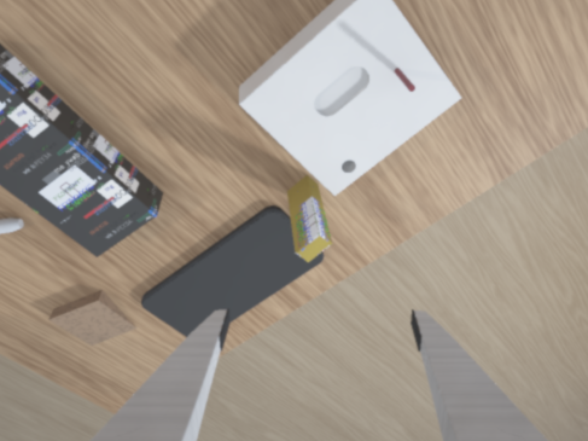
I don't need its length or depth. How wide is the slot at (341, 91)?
0.018 m
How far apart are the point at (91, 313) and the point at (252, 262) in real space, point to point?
0.140 m
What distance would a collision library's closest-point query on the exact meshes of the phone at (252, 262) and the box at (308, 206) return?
0.013 m
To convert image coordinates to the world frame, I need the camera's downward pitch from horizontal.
54°
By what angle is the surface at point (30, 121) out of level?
0°
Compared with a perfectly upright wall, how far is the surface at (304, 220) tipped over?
0°
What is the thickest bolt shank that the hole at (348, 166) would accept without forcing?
0.010 m
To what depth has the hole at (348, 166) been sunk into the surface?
0.010 m
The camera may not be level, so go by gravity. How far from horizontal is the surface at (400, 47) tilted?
0°
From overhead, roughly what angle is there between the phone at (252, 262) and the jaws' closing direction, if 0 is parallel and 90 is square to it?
37°
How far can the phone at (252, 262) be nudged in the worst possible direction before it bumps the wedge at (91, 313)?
0.022 m
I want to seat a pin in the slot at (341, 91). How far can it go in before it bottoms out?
0.004 m
